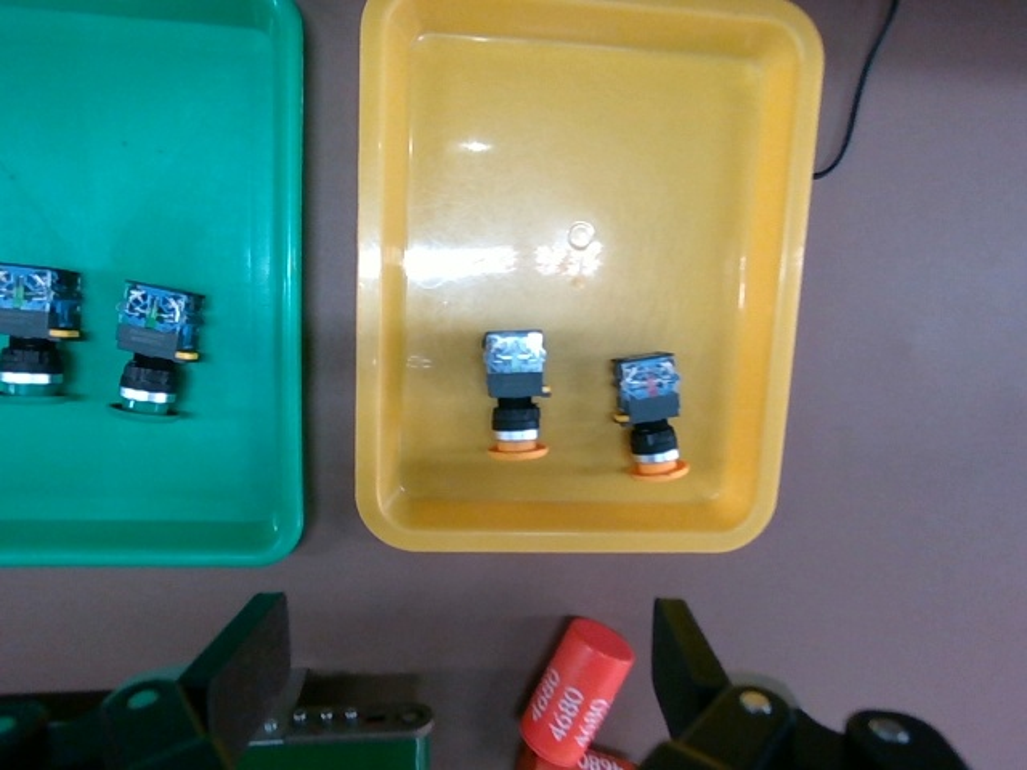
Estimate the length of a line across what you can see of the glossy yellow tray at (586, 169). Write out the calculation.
Physical size: about 26.4 cm
Opposite edges: (360, 273), (799, 277)
Size in pixels = sqrt((799 - 360)^2 + (277 - 273)^2) = 439 px
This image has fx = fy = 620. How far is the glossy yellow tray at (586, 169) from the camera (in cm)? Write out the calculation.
Distance = focal length * physical size / size in pixels = 620 * 26.4 / 439 = 37.3 cm
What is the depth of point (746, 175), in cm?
39.1
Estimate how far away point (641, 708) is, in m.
0.440
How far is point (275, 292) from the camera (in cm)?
37.1
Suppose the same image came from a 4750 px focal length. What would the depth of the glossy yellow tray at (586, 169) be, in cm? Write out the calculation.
Distance = focal length * physical size / size in pixels = 4750 * 26.4 / 439 = 285.6 cm
